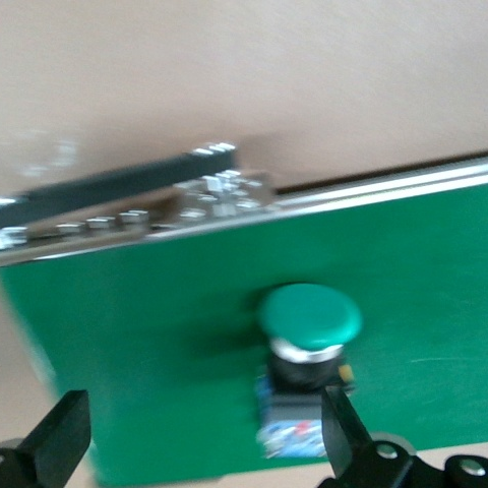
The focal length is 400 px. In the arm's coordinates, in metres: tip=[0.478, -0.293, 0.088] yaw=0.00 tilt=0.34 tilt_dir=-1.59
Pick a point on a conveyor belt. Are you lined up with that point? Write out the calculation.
Conveyor belt: at (160, 337)
Going straight down, the gripper lands at: (211, 354)
Gap right in the picture ≈ -0.024 m
Gap up in the picture ≈ 0.010 m
Picture right, in the arm's axes = (cos(yaw), sin(yaw)) = (cos(0.00), sin(0.00)) = (1.000, 0.000)
Picture up, in the arm's axes = (-sin(yaw), cos(yaw)) = (0.000, 1.000)
Move = gap right * picture right + gap up * picture up = -0.024 * (1.000, 0.000) + 0.010 * (0.000, 1.000) = (-0.024, 0.010) m
Goal = tip + move = (0.478, -0.293) + (-0.024, 0.010) = (0.454, -0.283) m
Length of the move = sqrt((-0.024)^2 + 0.010^2) = 0.026 m
Lined up (within 0.02 m)? 0.026 >= 0.02, so no
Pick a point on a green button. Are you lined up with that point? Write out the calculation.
Green button: at (310, 325)
Going straight down, the gripper lands at: (211, 354)
Gap right in the picture ≈ 0.044 m
Gap up in the picture ≈ 0.025 m
Picture right, in the arm's axes = (cos(yaw), sin(yaw)) = (cos(0.00), sin(0.00)) = (1.000, 0.000)
Picture up, in the arm's axes = (-sin(yaw), cos(yaw)) = (0.000, 1.000)
Move = gap right * picture right + gap up * picture up = 0.044 * (1.000, 0.000) + 0.025 * (0.000, 1.000) = (0.044, 0.025) m
Goal = tip + move = (0.478, -0.293) + (0.044, 0.025) = (0.522, -0.268) m
Length of the move = sqrt(0.044^2 + 0.025^2) = 0.051 m
Lined up (within 0.02 m)? 0.051 >= 0.02, so no
